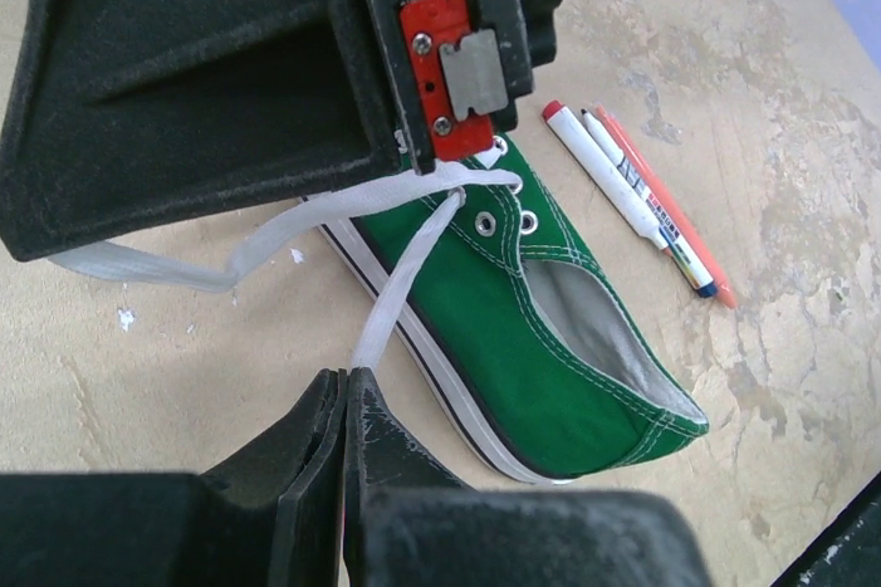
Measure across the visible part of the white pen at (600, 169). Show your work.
Real span ~ 10.5 cm
Edges: (548, 104), (664, 248)
Span in pixels = sqrt((664 - 548)**2 + (248 - 104)**2) = 185 px
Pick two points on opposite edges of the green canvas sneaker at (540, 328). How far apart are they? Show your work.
Real span ~ 7.9 cm
Edges: (439, 399), (607, 281)
Span in pixels = sqrt((607 - 439)**2 + (399 - 281)**2) = 205 px
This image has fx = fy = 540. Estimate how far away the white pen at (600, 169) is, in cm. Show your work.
Distance = focal length * real span / span in pixels = 540 * 10.5 / 185 = 30.6 cm
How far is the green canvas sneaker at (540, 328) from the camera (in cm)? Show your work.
Distance = focal length * real span / span in pixels = 540 * 7.9 / 205 = 20.8 cm
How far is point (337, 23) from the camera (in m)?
0.071
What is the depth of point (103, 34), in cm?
8.5
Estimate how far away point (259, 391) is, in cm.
20.4
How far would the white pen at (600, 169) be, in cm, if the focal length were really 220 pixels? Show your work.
Distance = focal length * real span / span in pixels = 220 * 10.5 / 185 = 12.5 cm
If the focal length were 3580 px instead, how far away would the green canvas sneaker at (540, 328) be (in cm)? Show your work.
Distance = focal length * real span / span in pixels = 3580 * 7.9 / 205 = 138.0 cm
